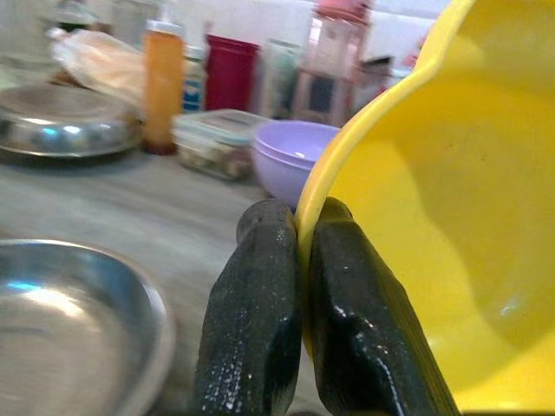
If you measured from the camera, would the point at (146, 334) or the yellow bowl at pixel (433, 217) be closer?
yellow bowl at pixel (433, 217)
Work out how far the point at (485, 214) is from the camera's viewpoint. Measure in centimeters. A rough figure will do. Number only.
14
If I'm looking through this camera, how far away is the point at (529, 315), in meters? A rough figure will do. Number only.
0.14
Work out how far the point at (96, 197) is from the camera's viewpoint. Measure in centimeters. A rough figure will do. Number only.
33
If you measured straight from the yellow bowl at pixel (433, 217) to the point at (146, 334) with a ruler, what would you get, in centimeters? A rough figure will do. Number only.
14
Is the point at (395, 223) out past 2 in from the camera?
yes
